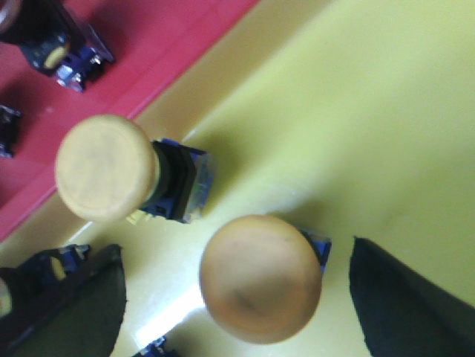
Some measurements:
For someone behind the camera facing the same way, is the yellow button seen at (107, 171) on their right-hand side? no
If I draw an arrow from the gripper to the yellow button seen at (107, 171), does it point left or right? left
